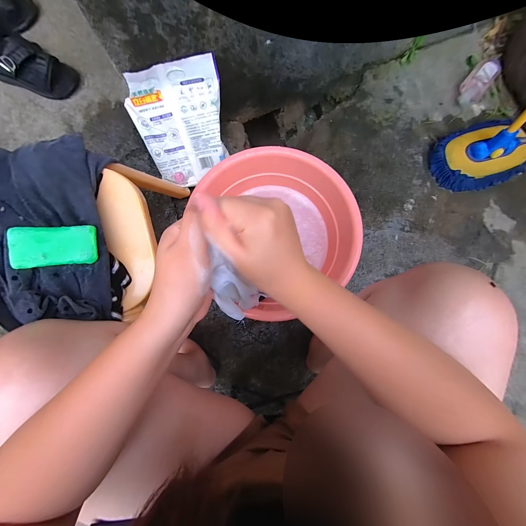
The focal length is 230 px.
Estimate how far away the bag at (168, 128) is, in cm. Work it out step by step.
Edge pixels: (164, 62), (194, 186)
True size ~ 34.2 cm
Apparent size = sqrt((194 - 164)**2 + (186 - 62)**2) = 128 px
Distance = focal length * true size / apparent size = 230 * 34.2 / 128 = 61.5 cm
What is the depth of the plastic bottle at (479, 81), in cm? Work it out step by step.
Edge pixels: (497, 58), (460, 104)
True size ~ 17.8 cm
Apparent size = sqrt((497 - 460)**2 + (104 - 58)**2) = 59 px
Distance = focal length * true size / apparent size = 230 * 17.8 / 59 = 69.4 cm
